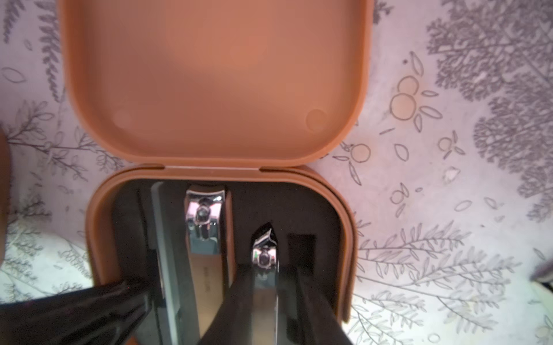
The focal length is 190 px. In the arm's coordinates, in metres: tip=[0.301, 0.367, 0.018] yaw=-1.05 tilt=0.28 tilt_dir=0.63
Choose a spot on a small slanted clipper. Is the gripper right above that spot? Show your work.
Small slanted clipper: at (265, 248)
Going straight down, the gripper lands at: (274, 280)
Offset right in the image ~ -0.004 m
Offset up in the image ~ 0.019 m
Image right, in the arm's axes = (cos(yaw), sin(yaw)) = (cos(-1.05), sin(-1.05)) = (0.498, -0.867)
Image up, in the arm's axes = (-sin(yaw), cos(yaw)) = (0.867, 0.498)
Move = offset right * image right + offset up * image up = -0.004 * (0.498, -0.867) + 0.019 * (0.867, 0.498) = (0.014, 0.013) m
Goal = tip + move = (0.301, 0.367) + (0.014, 0.013) = (0.315, 0.380) m
Length of the move = sqrt(0.014**2 + 0.013**2) = 0.019 m
Lined up (within 0.02 m)? 0.019 < 0.02, so yes
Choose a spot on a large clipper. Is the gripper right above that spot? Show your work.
Large clipper: at (206, 227)
Going straight down, the gripper lands at: (274, 280)
Offset right in the image ~ -0.029 m
Offset up in the image ~ 0.029 m
Image right, in the arm's axes = (cos(yaw), sin(yaw)) = (cos(-1.05), sin(-1.05)) = (0.498, -0.867)
Image up, in the arm's axes = (-sin(yaw), cos(yaw)) = (0.867, 0.498)
Move = offset right * image right + offset up * image up = -0.029 * (0.498, -0.867) + 0.029 * (0.867, 0.498) = (0.011, 0.040) m
Goal = tip + move = (0.301, 0.367) + (0.011, 0.040) = (0.312, 0.407) m
Length of the move = sqrt(0.011**2 + 0.040**2) = 0.041 m
Lined up (within 0.02 m)? 0.041 >= 0.02, so no
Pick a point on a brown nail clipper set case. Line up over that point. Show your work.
Brown nail clipper set case: at (221, 180)
Going straight down, the gripper lands at: (274, 280)
Offset right in the image ~ -0.023 m
Offset up in the image ~ 0.048 m
Image right, in the arm's axes = (cos(yaw), sin(yaw)) = (cos(-1.05), sin(-1.05)) = (0.498, -0.867)
Image up, in the arm's axes = (-sin(yaw), cos(yaw)) = (0.867, 0.498)
Move = offset right * image right + offset up * image up = -0.023 * (0.498, -0.867) + 0.048 * (0.867, 0.498) = (0.030, 0.044) m
Goal = tip + move = (0.301, 0.367) + (0.030, 0.044) = (0.331, 0.411) m
Length of the move = sqrt(0.030**2 + 0.044**2) = 0.053 m
Lined up before moving (within 0.02 m)? 0.053 >= 0.02, so no
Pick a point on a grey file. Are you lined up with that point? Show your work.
Grey file: at (162, 239)
Going straight down, the gripper lands at: (274, 280)
Offset right in the image ~ -0.053 m
Offset up in the image ~ 0.020 m
Image right, in the arm's axes = (cos(yaw), sin(yaw)) = (cos(-1.05), sin(-1.05)) = (0.498, -0.867)
Image up, in the arm's axes = (-sin(yaw), cos(yaw)) = (0.867, 0.498)
Move = offset right * image right + offset up * image up = -0.053 * (0.498, -0.867) + 0.020 * (0.867, 0.498) = (-0.009, 0.056) m
Goal = tip + move = (0.301, 0.367) + (-0.009, 0.056) = (0.292, 0.423) m
Length of the move = sqrt((-0.009)**2 + 0.056**2) = 0.057 m
Lined up (within 0.02 m)? 0.057 >= 0.02, so no
